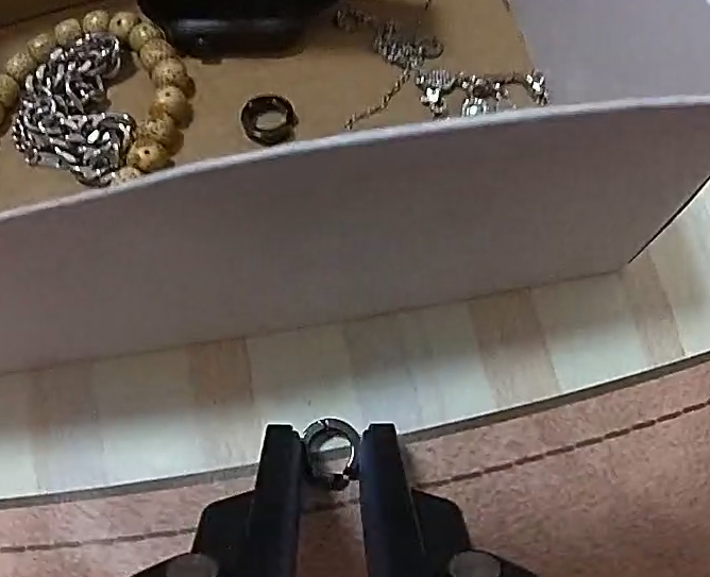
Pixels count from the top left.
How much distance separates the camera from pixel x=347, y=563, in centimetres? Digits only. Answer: 12.6
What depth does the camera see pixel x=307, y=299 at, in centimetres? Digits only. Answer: 12.6
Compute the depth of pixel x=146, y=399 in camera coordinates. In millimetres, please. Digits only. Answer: 137
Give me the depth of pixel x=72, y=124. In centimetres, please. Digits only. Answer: 15.6
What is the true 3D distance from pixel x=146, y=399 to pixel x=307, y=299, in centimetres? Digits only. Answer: 4.4
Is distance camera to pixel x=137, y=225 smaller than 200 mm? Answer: yep
